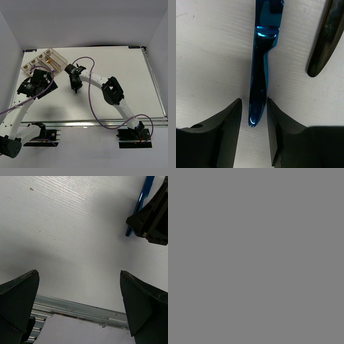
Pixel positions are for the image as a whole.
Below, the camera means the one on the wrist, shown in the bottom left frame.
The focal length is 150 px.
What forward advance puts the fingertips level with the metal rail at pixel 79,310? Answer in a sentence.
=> Ignoring sideways offset, the metal rail at pixel 79,310 is ahead of the fingertips along the gripper's pointing direction by 5.7 centimetres.
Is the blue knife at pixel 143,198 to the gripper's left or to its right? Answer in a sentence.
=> Relative to the end effector, the blue knife at pixel 143,198 falls on the right.
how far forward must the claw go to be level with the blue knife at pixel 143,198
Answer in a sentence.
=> For the fingertips to be even with the blue knife at pixel 143,198, the arm must advance 23.5 centimetres.
